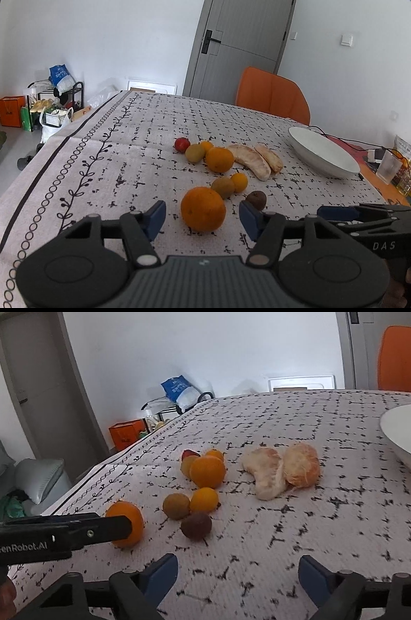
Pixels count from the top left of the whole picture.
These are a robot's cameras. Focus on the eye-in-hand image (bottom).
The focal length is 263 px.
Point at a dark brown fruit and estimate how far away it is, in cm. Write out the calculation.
Location: (195, 525)
Endpoints: (185, 535), (209, 515)
Apparent size = sqrt((209 - 185)^2 + (535 - 515)^2) = 31 px
Real size: about 2.6 cm
Depth = focal length * real size / apparent size = 263 * 2.6 / 31 = 22.1 cm
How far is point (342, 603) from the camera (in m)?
0.07
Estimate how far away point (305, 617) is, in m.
0.14
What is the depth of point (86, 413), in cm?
233.8
